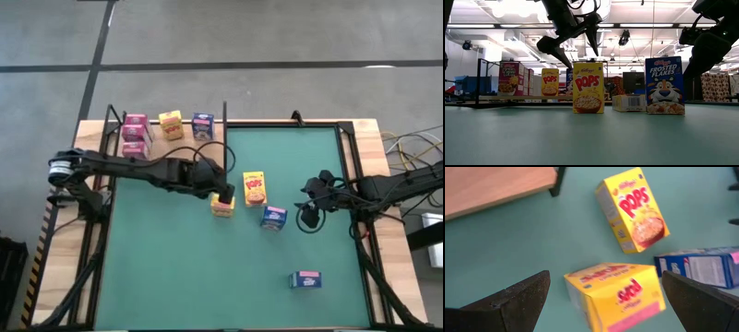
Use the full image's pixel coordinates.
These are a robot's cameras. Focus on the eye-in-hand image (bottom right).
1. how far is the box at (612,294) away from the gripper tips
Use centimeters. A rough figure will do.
Looks like 2 cm.
